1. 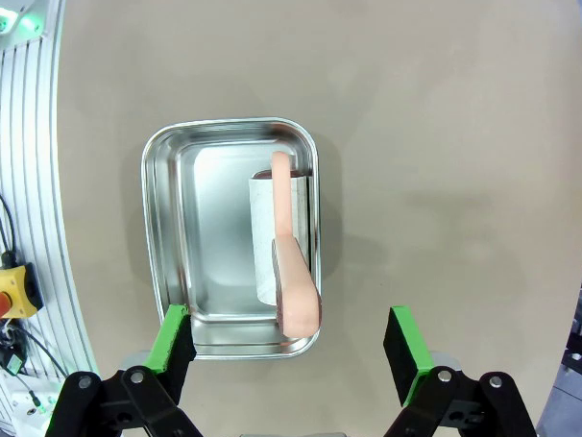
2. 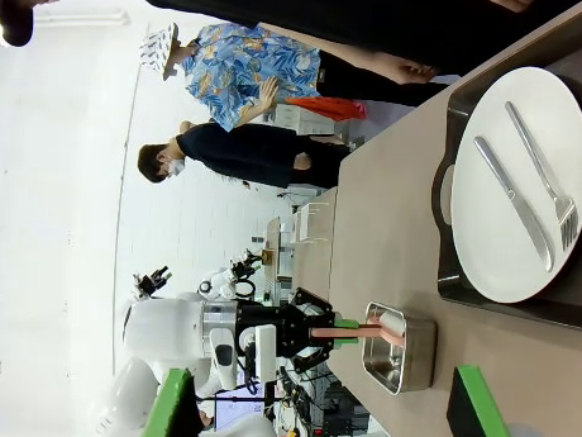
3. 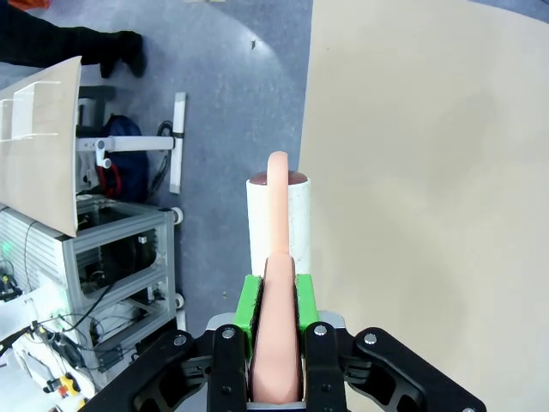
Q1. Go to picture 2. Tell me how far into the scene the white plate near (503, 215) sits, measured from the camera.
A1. 19.1 inches

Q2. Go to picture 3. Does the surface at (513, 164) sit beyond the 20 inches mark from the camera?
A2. no

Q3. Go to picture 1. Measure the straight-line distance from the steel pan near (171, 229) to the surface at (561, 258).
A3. 16.6 inches

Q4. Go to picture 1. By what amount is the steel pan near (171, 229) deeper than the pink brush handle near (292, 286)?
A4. 5.6 inches

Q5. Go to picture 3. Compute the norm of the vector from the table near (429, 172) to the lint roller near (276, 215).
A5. 9.2 inches

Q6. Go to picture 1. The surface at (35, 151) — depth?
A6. 16.7 inches

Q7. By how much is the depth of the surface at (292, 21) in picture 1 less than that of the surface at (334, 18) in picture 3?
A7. 2.1 inches

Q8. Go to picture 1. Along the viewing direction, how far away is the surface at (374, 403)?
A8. 13.4 inches

